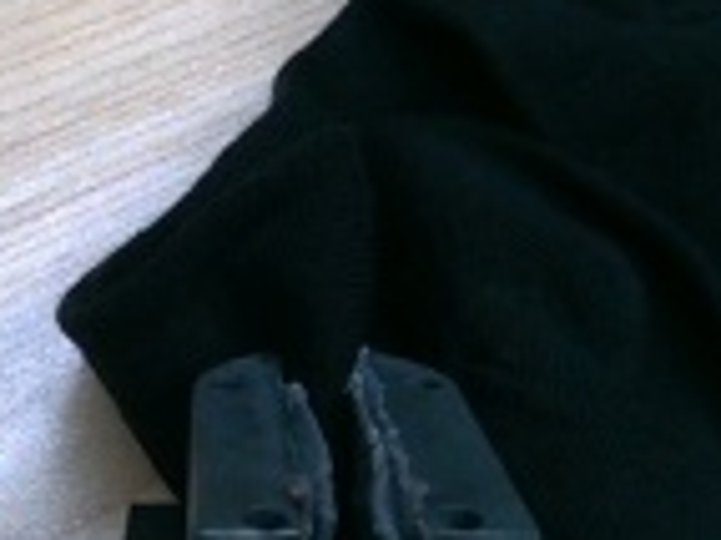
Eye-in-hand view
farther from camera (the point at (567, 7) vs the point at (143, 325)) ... the point at (567, 7)
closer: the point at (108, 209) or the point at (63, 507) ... the point at (63, 507)
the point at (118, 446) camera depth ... 11.0 centimeters
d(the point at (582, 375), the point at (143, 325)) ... 4.3 centimeters
